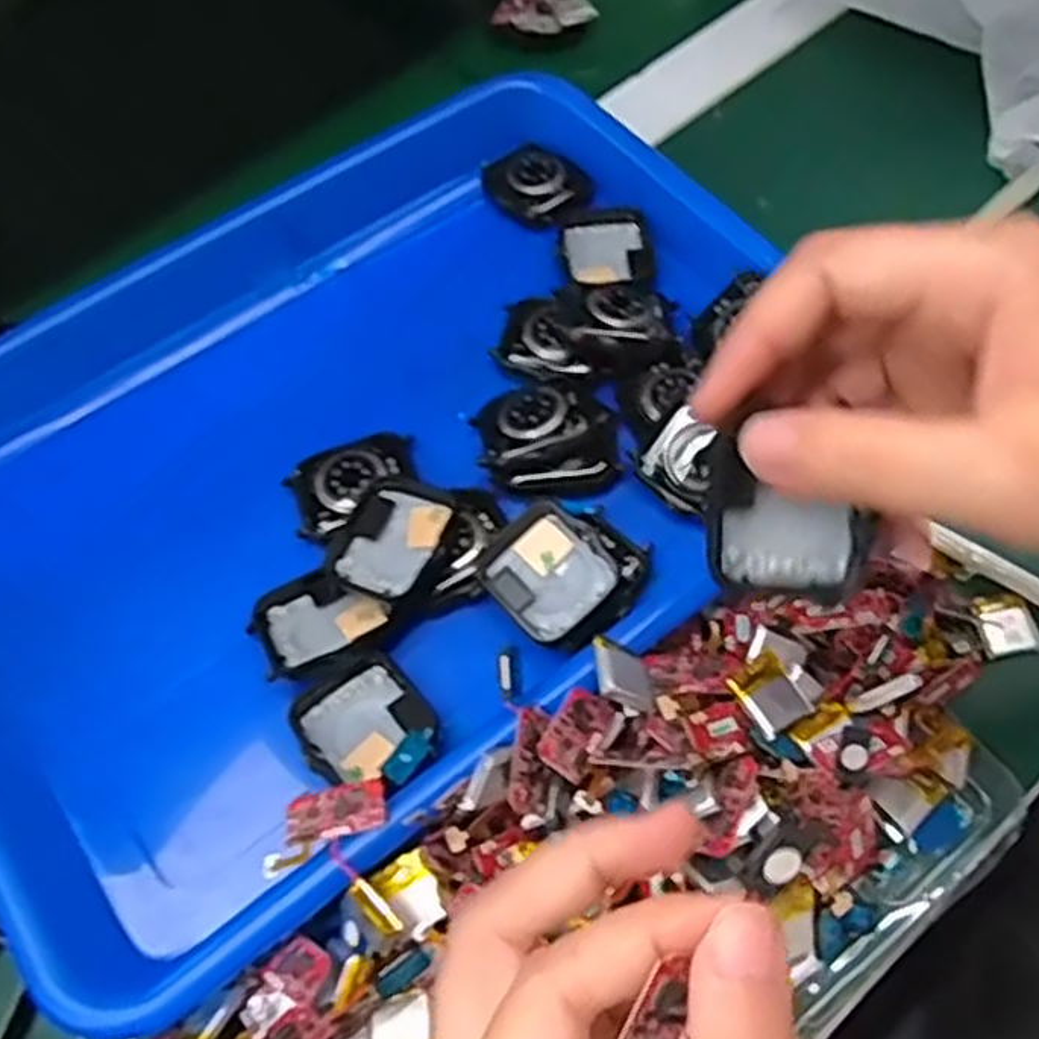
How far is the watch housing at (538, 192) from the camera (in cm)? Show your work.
Opposite edges: (500, 211), (575, 163)
Physical size: about 3.7 cm
Apparent size = sqrt((575 - 500)^2 + (211 - 163)^2) = 89 px
Focal length: about 1030 px
Depth = focal length * physical size / apparent size = 1030 * 3.7 / 89 = 42.8 cm
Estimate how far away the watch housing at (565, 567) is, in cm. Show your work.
Opposite edges: (508, 525), (620, 619)
Physical size: about 4.8 cm
Apparent size = sqrt((620 - 508)^2 + (619 - 525)^2) = 146 px
Depth = focal length * physical size / apparent size = 1030 * 4.8 / 146 = 33.9 cm
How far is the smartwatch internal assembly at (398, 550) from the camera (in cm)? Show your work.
Opposite edges: (420, 483), (379, 599)
Physical size: about 4.1 cm
Apparent size = sqrt((420 - 379)^2 + (599 - 483)^2) = 123 px
Depth = focal length * physical size / apparent size = 1030 * 4.1 / 123 = 34.3 cm
